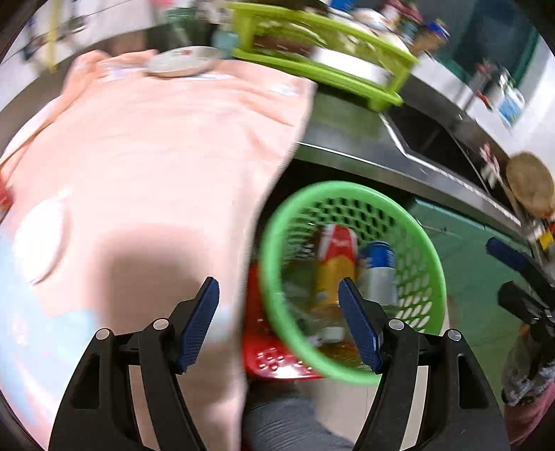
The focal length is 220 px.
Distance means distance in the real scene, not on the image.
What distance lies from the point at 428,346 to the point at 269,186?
254 mm

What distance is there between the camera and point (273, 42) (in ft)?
0.986

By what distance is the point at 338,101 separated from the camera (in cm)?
41.1

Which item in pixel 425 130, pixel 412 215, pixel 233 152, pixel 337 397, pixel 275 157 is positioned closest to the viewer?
pixel 233 152

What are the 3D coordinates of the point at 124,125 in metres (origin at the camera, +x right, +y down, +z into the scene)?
(-0.221, -0.144, 0.231)

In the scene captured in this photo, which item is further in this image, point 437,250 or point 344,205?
point 437,250

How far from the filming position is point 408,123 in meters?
0.471

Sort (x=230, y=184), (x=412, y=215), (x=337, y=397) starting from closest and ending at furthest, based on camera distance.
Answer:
1. (x=230, y=184)
2. (x=412, y=215)
3. (x=337, y=397)

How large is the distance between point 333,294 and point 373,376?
0.415ft

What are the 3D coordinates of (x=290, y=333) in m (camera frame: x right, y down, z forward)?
(0.012, 0.098, 0.181)

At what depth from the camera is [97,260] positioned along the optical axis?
139 millimetres

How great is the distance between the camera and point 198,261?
6.47 inches

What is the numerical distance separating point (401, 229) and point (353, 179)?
0.116 metres

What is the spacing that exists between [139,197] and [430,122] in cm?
88.2

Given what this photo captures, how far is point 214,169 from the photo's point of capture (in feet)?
0.713

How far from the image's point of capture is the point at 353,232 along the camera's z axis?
0.346 metres

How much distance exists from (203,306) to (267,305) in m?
0.114

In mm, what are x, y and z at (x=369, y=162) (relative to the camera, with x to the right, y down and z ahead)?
(141, -97, 304)

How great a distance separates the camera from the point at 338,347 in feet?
0.846

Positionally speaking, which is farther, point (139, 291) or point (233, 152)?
point (233, 152)

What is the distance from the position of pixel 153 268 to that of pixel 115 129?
229mm

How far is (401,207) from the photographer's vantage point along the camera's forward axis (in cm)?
30.5

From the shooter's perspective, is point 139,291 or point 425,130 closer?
point 139,291
